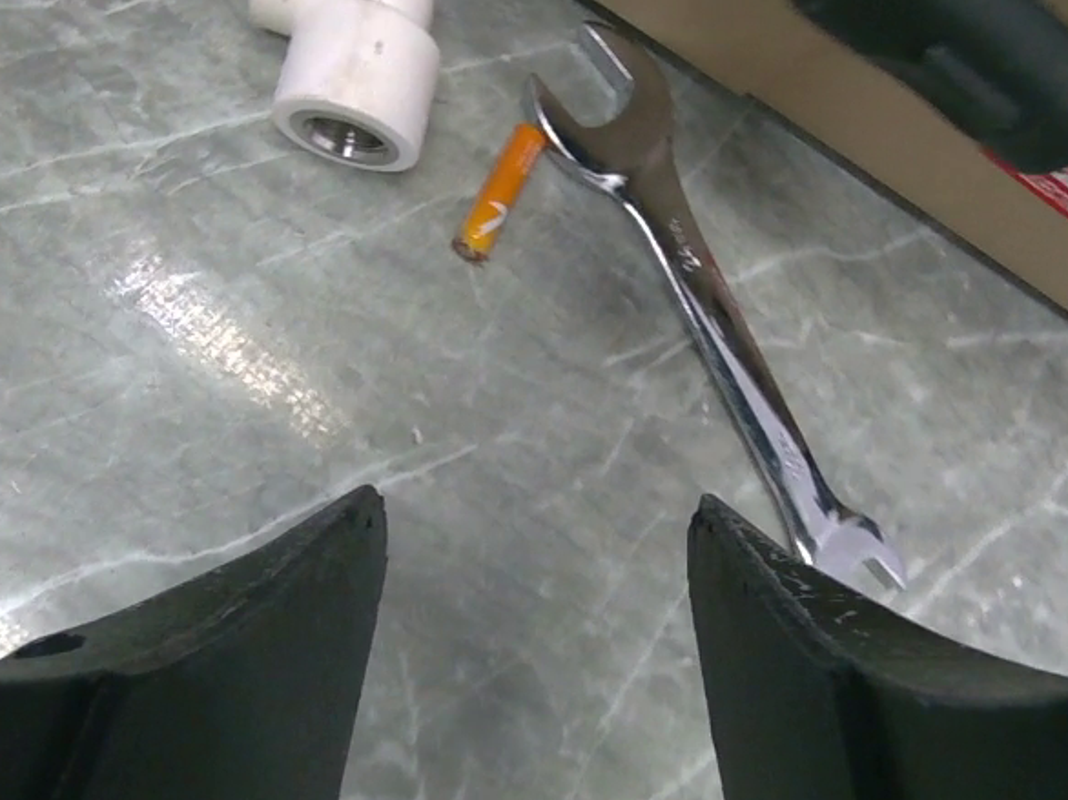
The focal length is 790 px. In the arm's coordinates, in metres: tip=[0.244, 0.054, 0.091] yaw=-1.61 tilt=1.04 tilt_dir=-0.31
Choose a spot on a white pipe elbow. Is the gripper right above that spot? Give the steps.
White pipe elbow: at (352, 15)
Spot straight below the gripper: (425, 497)
Error right in the image ≈ -0.031 m
Error up in the image ≈ 0.117 m
Image right, in the arm's axes = (cos(yaw), sin(yaw)) = (cos(-1.61), sin(-1.61)) = (-0.039, -0.999)
Image up, in the arm's axes = (-sin(yaw), cos(yaw)) = (0.999, -0.039)
Move = error right × image right + error up × image up = -0.031 × (-0.039, -0.999) + 0.117 × (0.999, -0.039) = (0.118, 0.026) m
Target = tip + move = (0.244, 0.054) + (0.118, 0.026) = (0.362, 0.080) m
Distance to move = √(0.118² + 0.026²) = 0.121 m
Lined up (within 0.02 m)? 0.121 ≥ 0.02, so no
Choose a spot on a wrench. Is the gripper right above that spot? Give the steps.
Wrench: at (616, 153)
Spot straight below the gripper: (425, 497)
Error right in the image ≈ 0.054 m
Error up in the image ≈ 0.107 m
Image right, in the arm's axes = (cos(yaw), sin(yaw)) = (cos(-1.61), sin(-1.61)) = (-0.039, -0.999)
Image up, in the arm's axes = (-sin(yaw), cos(yaw)) = (0.999, -0.039)
Move = error right × image right + error up × image up = 0.054 × (-0.039, -0.999) + 0.107 × (0.999, -0.039) = (0.105, -0.058) m
Target = tip + move = (0.244, 0.054) + (0.105, -0.058) = (0.349, -0.004) m
Distance to move = √(0.105² + (-0.058)²) = 0.120 m
Lined up (within 0.02 m)? 0.120 ≥ 0.02, so no
